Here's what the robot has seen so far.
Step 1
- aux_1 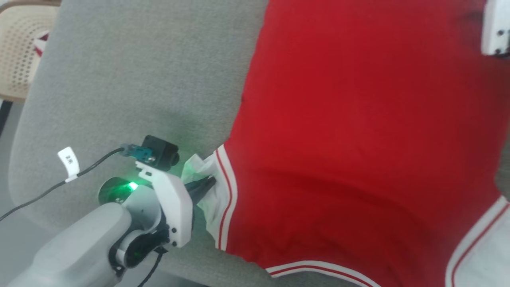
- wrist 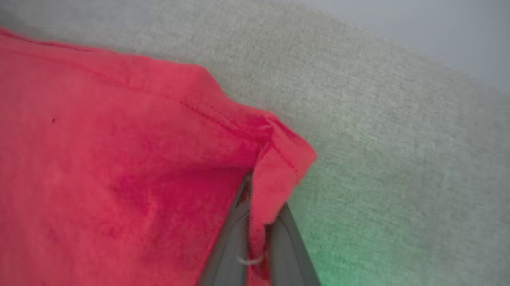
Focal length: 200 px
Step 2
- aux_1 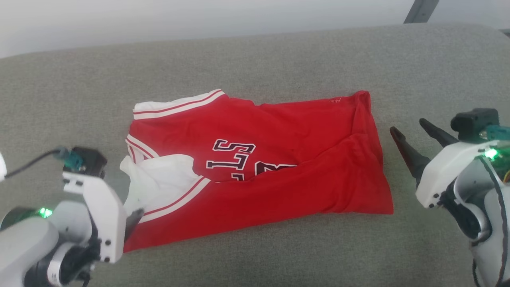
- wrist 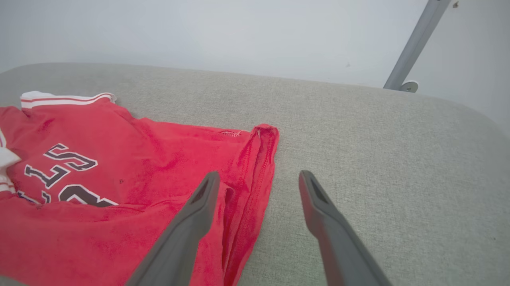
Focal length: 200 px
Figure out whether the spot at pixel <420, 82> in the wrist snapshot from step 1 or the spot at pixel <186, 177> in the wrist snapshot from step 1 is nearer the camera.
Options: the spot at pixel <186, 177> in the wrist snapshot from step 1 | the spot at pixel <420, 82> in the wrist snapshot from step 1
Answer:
the spot at pixel <186, 177> in the wrist snapshot from step 1
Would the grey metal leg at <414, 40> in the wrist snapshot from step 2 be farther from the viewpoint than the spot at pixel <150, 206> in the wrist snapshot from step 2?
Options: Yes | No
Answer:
Yes
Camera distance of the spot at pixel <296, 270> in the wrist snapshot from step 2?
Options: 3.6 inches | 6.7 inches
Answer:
6.7 inches
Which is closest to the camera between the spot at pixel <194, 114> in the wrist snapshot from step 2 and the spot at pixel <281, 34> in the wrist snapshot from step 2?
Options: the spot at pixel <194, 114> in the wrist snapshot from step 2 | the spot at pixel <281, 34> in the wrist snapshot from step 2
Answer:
the spot at pixel <194, 114> in the wrist snapshot from step 2
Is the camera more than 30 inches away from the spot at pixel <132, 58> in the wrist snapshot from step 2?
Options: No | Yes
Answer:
No
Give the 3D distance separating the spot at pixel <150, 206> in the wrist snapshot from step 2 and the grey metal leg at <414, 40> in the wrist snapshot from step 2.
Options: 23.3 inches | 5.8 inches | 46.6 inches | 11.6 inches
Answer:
23.3 inches
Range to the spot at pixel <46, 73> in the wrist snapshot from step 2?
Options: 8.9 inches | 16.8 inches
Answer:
16.8 inches
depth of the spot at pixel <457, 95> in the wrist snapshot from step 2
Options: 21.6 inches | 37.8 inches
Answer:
21.6 inches
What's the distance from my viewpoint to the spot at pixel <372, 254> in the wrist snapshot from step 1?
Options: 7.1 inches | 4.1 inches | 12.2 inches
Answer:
4.1 inches
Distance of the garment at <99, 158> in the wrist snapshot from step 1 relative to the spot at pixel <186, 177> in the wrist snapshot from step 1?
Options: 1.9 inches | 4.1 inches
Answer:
1.9 inches
